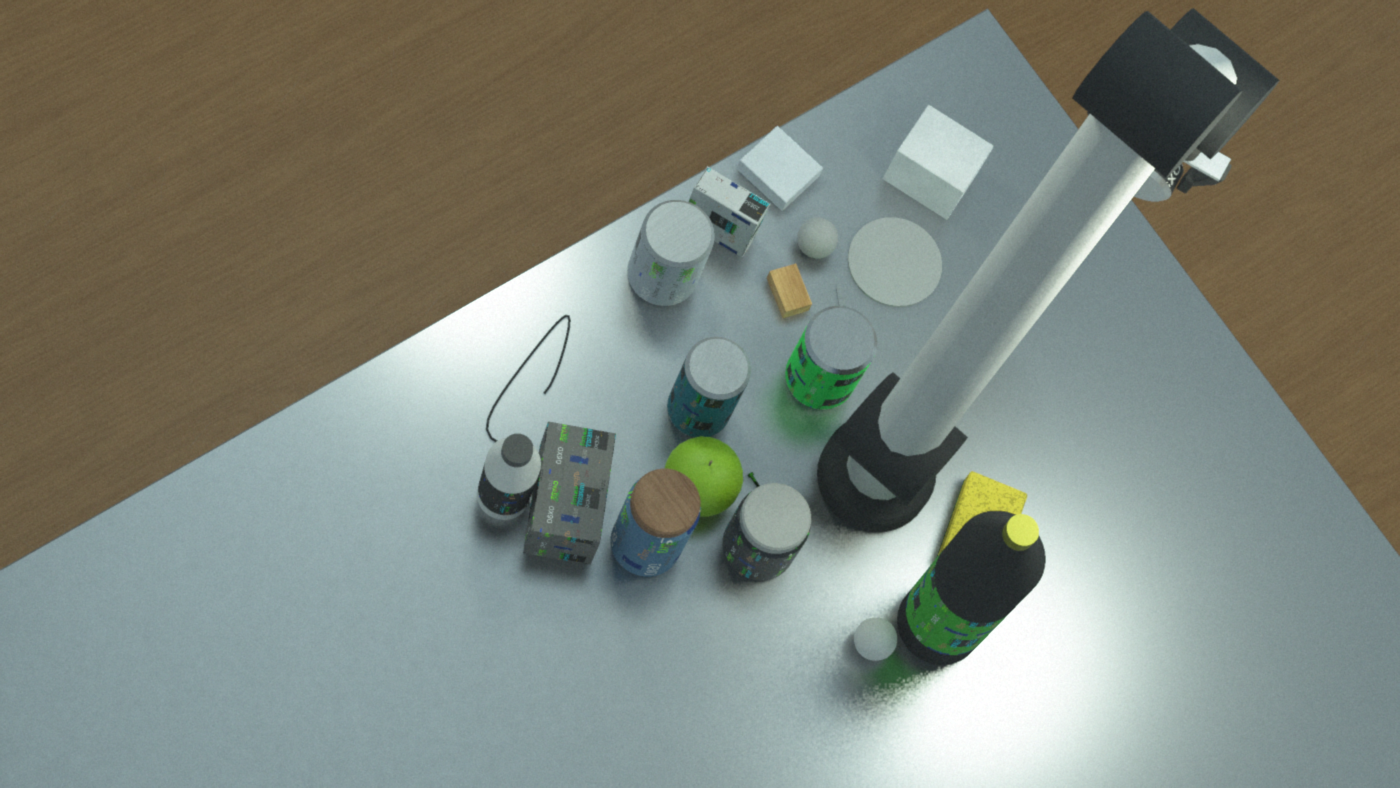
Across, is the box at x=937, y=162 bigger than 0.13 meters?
no
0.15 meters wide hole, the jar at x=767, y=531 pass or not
yes
